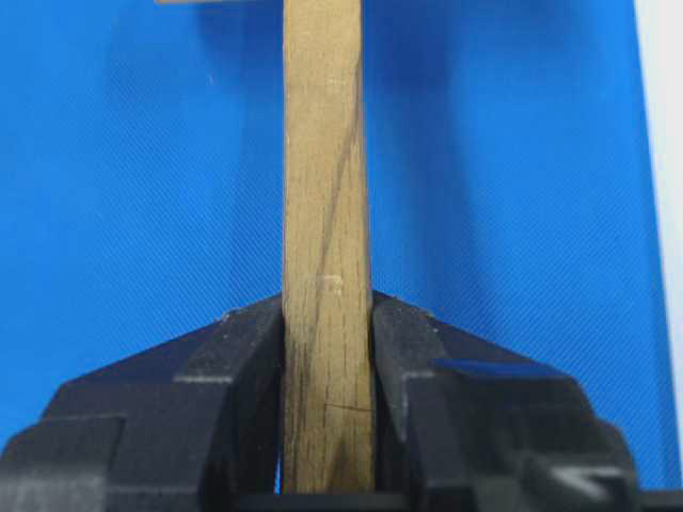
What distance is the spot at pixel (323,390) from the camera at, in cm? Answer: 12.9 centimetres
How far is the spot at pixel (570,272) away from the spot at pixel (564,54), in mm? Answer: 81 millimetres
